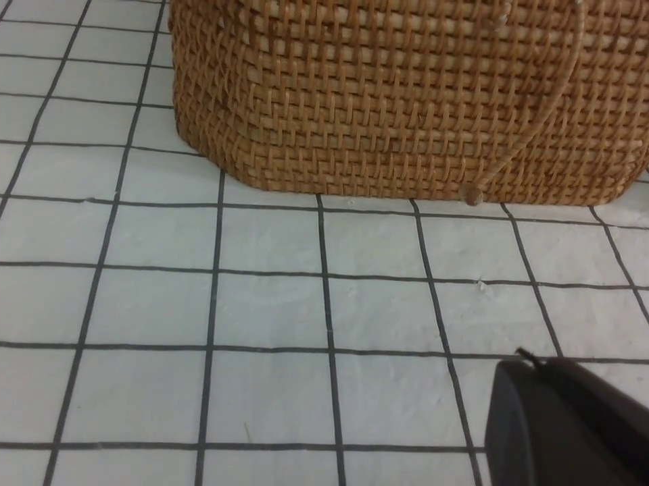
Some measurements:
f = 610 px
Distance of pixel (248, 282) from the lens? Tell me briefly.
Looks like 25.6 cm.
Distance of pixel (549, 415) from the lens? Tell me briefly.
Looks like 9.6 cm.
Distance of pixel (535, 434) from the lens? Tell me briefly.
Looks like 9.2 cm.
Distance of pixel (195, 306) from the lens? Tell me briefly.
Looks like 24.3 cm.
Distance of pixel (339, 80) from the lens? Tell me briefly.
Looks like 25.7 cm.
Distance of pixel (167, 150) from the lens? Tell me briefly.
Looks like 30.6 cm.
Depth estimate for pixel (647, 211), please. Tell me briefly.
Estimated at 32.6 cm.
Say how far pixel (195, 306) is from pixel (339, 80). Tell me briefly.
Somewhere around 11.1 cm.
